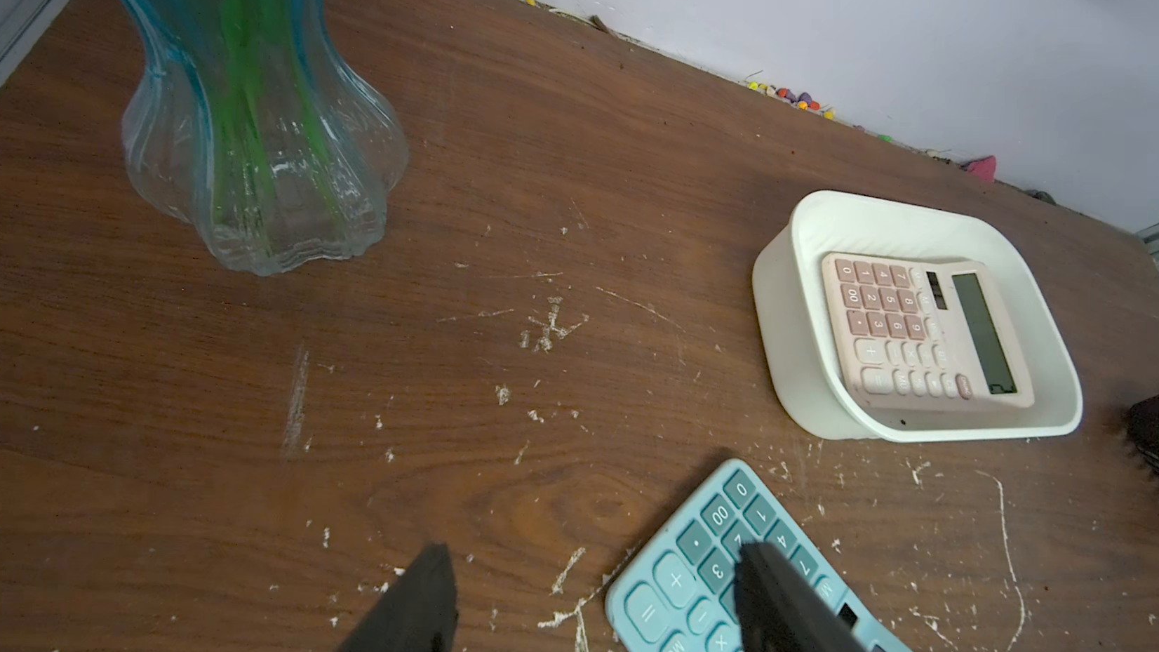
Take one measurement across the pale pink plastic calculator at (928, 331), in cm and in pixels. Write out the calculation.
True size ~ 11.8 cm
Opposite edges: (928, 262), (928, 410)
Size in pixels = 410 - 262 = 148 px
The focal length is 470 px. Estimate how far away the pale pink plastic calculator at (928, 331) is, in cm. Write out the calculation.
Distance = focal length * true size / size in pixels = 470 * 11.8 / 148 = 37.5 cm
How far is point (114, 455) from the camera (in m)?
0.209
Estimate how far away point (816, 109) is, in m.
0.518
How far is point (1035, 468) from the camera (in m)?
0.397
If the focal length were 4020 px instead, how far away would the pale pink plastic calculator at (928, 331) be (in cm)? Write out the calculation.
Distance = focal length * true size / size in pixels = 4020 * 11.8 / 148 = 320.5 cm
